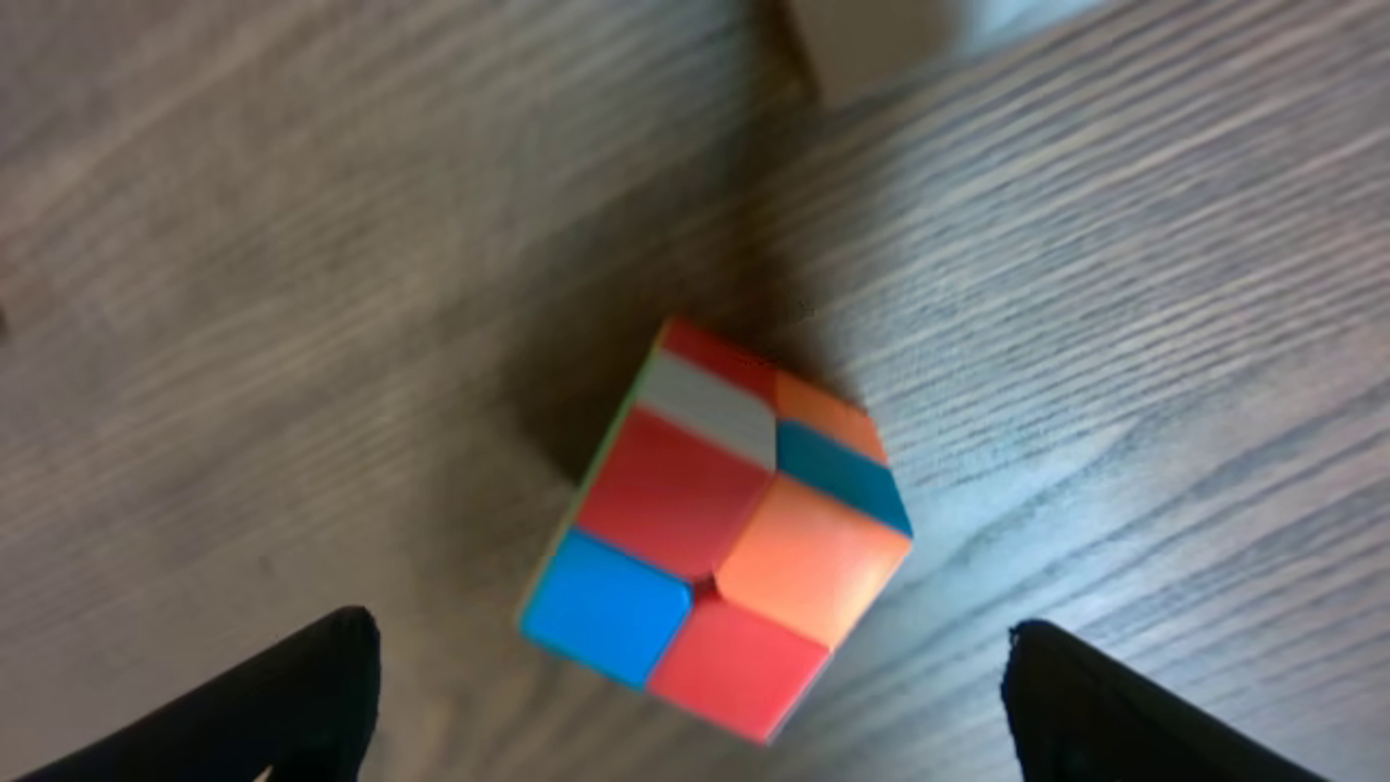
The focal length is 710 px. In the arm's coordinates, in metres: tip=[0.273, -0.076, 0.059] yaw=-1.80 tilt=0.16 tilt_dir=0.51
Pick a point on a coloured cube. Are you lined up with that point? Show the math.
Coloured cube: pixel (722, 563)
Where the gripper would land: (704, 566)
Error right in the image ≈ 0.003 m
Error up in the image ≈ 0.001 m
Image right, in the arm's axes = (cos(yaw), sin(yaw)) = (cos(-1.80), sin(-1.80)) = (-0.227, -0.974)
Image up, in the arm's axes = (-sin(yaw), cos(yaw)) = (0.974, -0.227)
Move = error right · image right + error up · image up = 0.003 · (-0.227, -0.974) + 0.001 · (0.974, -0.227) = (0.000, -0.003) m
Target = tip + move = (0.273, -0.076) + (0.000, -0.003) = (0.273, -0.079) m
Length of the move = √(0.000² + (-0.003)²) = 0.003 m
Lined up (within 0.02 m)? 0.003 < 0.02, so yes
